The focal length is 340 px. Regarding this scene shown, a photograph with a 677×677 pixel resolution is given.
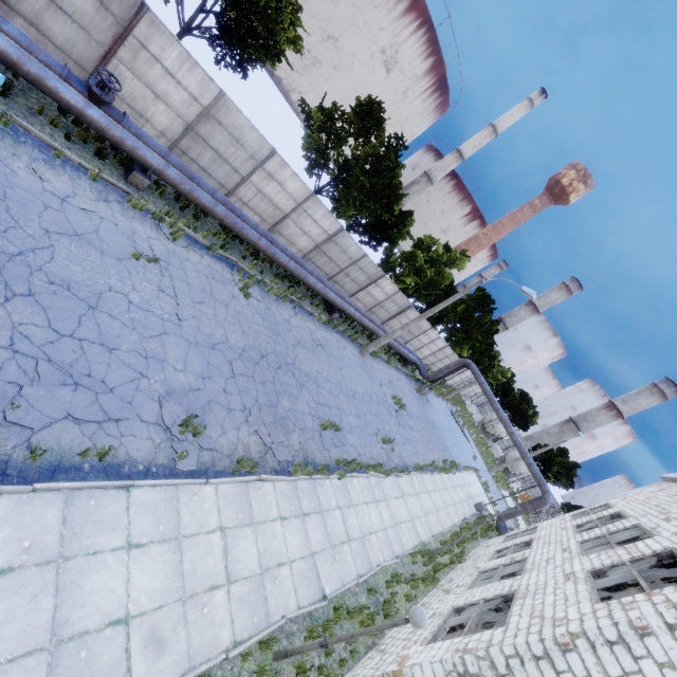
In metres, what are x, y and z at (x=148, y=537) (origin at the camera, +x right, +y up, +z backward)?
(-3.44, -3.61, -6.14)

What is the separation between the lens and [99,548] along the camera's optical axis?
17.9 ft

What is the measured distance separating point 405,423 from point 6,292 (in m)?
20.3

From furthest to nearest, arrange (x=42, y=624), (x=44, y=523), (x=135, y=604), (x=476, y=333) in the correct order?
(x=476, y=333), (x=135, y=604), (x=44, y=523), (x=42, y=624)

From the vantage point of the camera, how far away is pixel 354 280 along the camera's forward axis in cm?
2358

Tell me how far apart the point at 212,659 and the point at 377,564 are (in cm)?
701

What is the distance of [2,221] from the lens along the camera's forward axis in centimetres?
696

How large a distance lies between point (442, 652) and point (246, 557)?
4.70m

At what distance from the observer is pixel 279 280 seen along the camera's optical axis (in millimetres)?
16531

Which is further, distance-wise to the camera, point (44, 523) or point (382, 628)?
point (382, 628)

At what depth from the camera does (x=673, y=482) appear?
17.5 meters

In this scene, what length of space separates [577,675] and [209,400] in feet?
30.5

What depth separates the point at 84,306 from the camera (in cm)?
748

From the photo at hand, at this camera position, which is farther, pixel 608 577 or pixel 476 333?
pixel 476 333

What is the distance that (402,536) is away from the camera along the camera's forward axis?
46.1 ft

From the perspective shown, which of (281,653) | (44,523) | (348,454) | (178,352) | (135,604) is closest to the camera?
(44,523)

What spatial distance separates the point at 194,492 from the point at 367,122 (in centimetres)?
1903

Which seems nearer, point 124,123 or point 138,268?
point 138,268

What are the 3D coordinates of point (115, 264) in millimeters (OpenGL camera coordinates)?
(-5833, 1926, -8867)

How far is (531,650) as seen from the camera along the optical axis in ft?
20.7

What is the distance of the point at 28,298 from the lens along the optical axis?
6.57m

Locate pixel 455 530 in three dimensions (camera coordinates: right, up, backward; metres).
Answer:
(6.66, -10.94, -19.30)

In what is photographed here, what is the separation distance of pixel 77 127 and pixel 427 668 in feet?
54.3
